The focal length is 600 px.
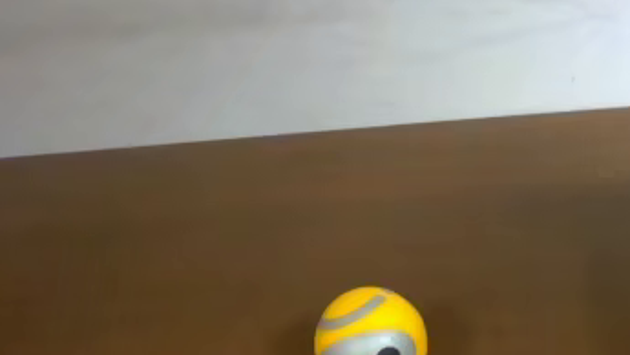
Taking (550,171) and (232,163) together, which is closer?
(550,171)

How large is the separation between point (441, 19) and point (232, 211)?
267mm

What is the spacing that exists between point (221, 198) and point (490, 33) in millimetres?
298

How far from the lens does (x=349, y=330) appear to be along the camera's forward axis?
292mm

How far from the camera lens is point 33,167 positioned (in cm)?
68.2

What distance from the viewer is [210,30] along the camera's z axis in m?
0.613

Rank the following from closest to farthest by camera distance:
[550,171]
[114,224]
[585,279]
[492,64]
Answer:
[585,279], [550,171], [114,224], [492,64]

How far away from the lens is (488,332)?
0.334 m

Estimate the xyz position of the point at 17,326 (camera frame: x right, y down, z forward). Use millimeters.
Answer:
(-201, 103, 426)

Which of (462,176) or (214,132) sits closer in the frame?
(462,176)

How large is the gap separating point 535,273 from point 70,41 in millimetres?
510

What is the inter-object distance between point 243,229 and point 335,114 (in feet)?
0.639

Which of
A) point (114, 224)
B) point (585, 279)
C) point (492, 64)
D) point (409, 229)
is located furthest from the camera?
point (492, 64)

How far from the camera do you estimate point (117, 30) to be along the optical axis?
629mm

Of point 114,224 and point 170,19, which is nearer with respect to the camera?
point 114,224

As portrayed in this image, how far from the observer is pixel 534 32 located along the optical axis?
561mm

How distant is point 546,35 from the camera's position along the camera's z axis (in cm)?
56.0

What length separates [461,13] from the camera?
22.25 inches

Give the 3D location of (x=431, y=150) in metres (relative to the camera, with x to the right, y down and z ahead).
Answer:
(0.112, -0.025, 0.558)

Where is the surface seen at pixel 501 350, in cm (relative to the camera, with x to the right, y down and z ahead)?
(10.5, 9.8, 31.9)

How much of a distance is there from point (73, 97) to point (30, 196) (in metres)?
0.118

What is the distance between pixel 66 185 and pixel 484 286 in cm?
43.7

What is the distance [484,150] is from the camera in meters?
0.540
